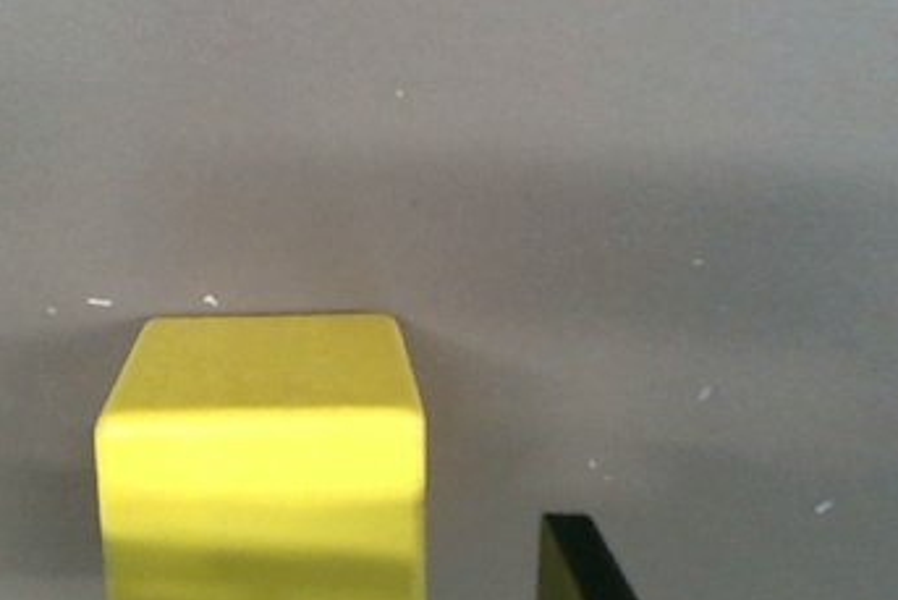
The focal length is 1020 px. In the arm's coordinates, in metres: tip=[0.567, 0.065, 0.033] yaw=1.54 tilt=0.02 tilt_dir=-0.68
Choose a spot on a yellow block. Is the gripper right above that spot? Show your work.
Yellow block: pixel (263, 509)
Going straight down, the gripper lands at: (251, 538)
Gap right in the picture ~ 0.003 m
Gap up in the picture ~ 0.008 m
Picture right, in the arm's axes = (cos(yaw), sin(yaw)) = (cos(1.54), sin(1.54)) = (0.031, 1.000)
Picture up, in the arm's axes = (-sin(yaw), cos(yaw)) = (-1.000, 0.031)
Move = gap right * picture right + gap up * picture up = 0.003 * (0.031, 1.000) + 0.008 * (-1.000, 0.031) = (-0.008, 0.003) m
New position = tip + move = (0.567, 0.065) + (-0.008, 0.003) = (0.559, 0.068) m
Distance to move = sqrt((-0.008)**2 + 0.003**2) = 0.009 m
Lined up (within 0.02 m)? 0.009 < 0.02, so yes
